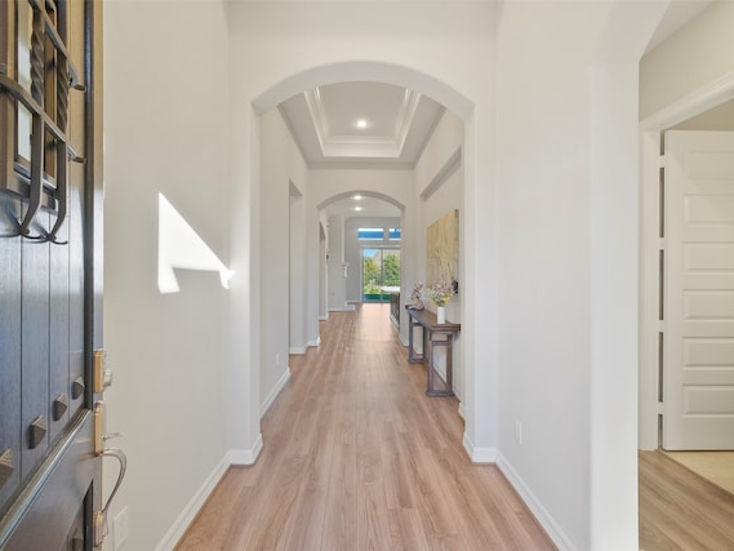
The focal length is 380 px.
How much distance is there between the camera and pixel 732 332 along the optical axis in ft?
9.13

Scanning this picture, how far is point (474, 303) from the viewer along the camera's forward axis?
2.71m

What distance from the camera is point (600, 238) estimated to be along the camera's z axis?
1613 millimetres

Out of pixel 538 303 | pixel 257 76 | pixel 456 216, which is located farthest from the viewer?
pixel 456 216

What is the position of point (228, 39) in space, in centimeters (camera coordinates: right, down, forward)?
(-95, -163, 261)

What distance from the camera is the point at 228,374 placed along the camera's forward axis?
259 centimetres

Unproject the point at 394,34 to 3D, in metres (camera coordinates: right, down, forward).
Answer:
(0.19, -1.69, 2.65)

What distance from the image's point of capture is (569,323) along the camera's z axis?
178cm

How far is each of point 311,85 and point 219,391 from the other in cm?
229

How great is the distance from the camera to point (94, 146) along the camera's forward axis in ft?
2.66

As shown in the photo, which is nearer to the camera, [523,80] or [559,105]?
[559,105]

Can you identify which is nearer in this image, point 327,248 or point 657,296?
point 657,296

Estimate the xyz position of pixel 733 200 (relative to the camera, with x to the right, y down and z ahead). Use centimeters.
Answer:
(270, -55, 279)

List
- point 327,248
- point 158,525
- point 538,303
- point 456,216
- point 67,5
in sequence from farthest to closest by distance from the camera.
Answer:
point 327,248
point 456,216
point 538,303
point 158,525
point 67,5

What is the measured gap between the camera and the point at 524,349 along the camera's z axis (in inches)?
89.1

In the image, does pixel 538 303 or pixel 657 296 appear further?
pixel 657 296

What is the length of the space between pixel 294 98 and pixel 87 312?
3815mm

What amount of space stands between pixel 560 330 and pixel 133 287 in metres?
1.92

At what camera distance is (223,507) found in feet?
7.03

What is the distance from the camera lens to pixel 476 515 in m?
2.08

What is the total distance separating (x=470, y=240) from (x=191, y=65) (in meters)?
2.03

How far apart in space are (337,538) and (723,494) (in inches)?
90.3

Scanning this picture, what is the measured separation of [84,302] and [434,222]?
4638 mm
